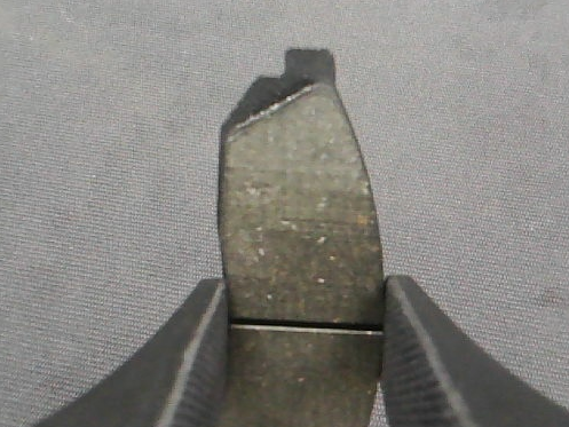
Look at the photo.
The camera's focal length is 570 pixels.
In this picture, how far from the camera is the point at (511, 188) (cm)? Round it. Reply in plain English.
Answer: About 32 centimetres.
is the point at (319, 77) closer than 5.2 centimetres to the camera
Answer: No.
How far back from the lens is the point at (433, 186) (cm)? Round it. Reply in plain English.
Answer: Depth: 32 centimetres.
I need the actual distance from the point at (319, 77) to the point at (83, 120), not the on-screen one. I need it in cm. Round it. Reply in plain English.
Answer: roughly 27 centimetres
Between the point at (433, 186) and the point at (511, 188), what's the distance (cm)? Round it. Reply in plain English.
Answer: Estimated: 4 centimetres.
What's the camera depth reading for the point at (116, 238) (cm)? Round it. Reply in plain English.
Answer: Roughly 31 centimetres.
Give the depth of the point at (81, 309) relative to the camera. I need it in cm. Round it. Reply in plain English.
Answer: The point at (81, 309) sits about 29 centimetres away.
From the point at (164, 145), how far is the point at (81, 309) (cm)? Round it. Reply in plain English.
Answer: Around 10 centimetres.
